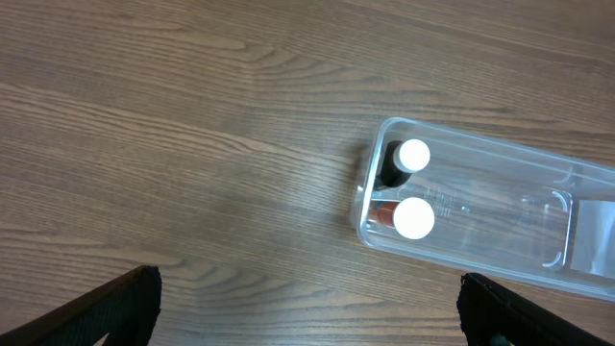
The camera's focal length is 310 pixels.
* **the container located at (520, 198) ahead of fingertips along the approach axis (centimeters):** 29
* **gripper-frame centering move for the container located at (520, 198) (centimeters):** right 28 / down 14
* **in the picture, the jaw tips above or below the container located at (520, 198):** below
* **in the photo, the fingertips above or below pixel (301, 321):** above
